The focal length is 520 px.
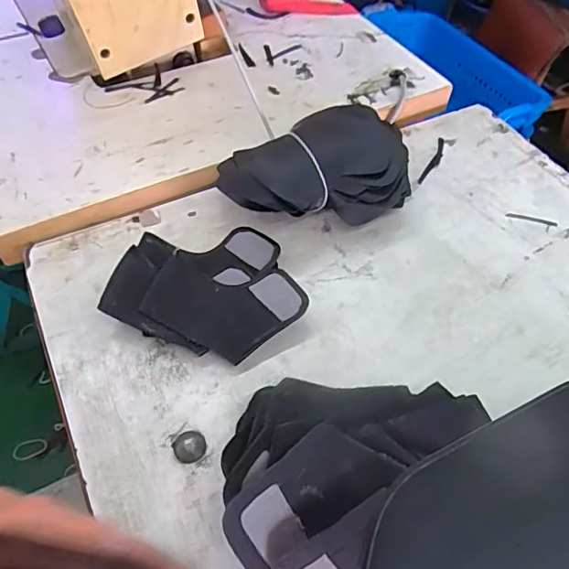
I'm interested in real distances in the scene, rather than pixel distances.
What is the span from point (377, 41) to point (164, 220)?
420 millimetres

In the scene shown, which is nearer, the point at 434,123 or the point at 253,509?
the point at 253,509

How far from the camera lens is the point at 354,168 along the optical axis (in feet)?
1.598

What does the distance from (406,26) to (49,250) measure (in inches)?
56.88

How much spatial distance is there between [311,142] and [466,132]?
218 millimetres

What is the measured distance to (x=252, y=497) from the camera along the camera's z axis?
303mm

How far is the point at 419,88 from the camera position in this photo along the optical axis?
0.644 m

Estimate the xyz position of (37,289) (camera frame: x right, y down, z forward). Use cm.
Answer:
(-22.0, 0.4, 45.9)

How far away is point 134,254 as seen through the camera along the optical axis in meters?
0.444

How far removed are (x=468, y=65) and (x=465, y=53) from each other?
37 millimetres

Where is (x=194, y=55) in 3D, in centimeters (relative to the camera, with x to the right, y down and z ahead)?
(-12.2, -31.1, 70.1)

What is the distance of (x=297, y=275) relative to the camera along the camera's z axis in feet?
1.553

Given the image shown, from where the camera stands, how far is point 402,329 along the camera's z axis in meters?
0.447

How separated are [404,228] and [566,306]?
164 millimetres

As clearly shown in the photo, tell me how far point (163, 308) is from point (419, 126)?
394 mm

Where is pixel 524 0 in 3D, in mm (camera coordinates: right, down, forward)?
(742, -877, 1596)

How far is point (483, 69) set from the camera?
1.493 m

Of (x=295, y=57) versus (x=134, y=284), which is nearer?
(x=134, y=284)

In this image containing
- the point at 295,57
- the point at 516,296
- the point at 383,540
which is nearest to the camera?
the point at 383,540

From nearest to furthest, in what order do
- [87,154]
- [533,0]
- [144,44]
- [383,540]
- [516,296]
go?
1. [383,540]
2. [516,296]
3. [87,154]
4. [144,44]
5. [533,0]

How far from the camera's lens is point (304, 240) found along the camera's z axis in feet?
1.655

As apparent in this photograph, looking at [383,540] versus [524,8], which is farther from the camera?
[524,8]

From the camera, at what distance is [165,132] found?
568 mm
